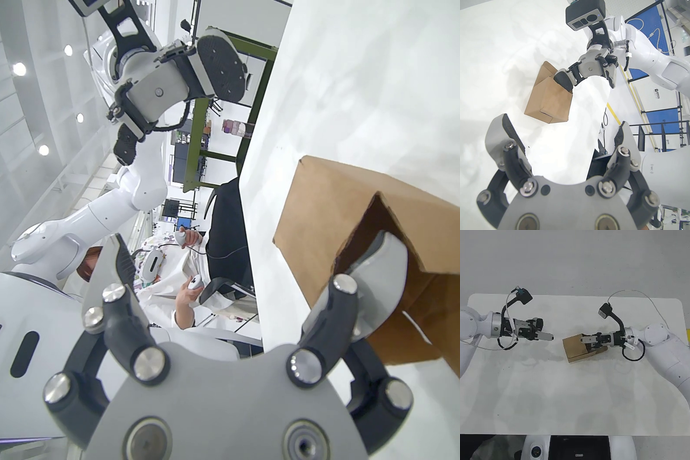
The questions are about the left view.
Determine the distance from point (29, 47) to the carton at pixel (335, 199). No need to be exact. Write numbers in words.
five hundred eighty-three centimetres
Determine the distance from point (32, 216) to point (182, 213). No need to be exact. Write numbers in words.
three hundred eighteen centimetres
Determine the distance from point (311, 223) to point (57, 99). No need to be exact. Write numbers in words.
six hundred fifteen centimetres
